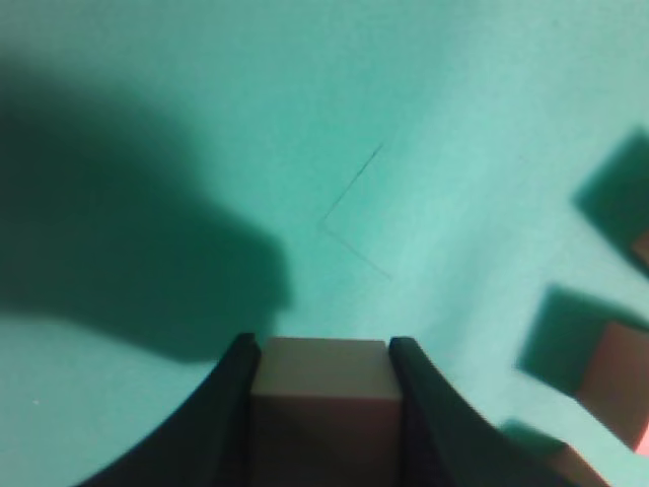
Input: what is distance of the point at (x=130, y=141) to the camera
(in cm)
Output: 13.8cm
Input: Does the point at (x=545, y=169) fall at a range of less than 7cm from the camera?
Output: no
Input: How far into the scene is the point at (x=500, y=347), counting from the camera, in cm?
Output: 16.3cm
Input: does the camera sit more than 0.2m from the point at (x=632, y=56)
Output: no
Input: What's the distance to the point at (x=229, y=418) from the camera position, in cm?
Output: 8.5cm
